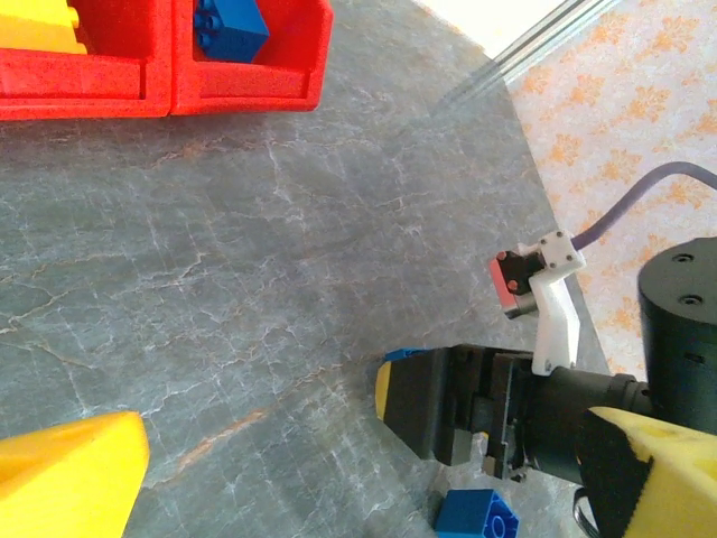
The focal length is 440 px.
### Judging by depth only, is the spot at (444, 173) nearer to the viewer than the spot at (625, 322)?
Yes

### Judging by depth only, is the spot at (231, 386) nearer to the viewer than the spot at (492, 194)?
Yes

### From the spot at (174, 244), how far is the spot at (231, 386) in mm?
Roughly 86 millimetres

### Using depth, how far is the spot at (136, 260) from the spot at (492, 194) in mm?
Roughly 437 millimetres

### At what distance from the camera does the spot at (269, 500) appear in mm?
Roughly 232 millimetres

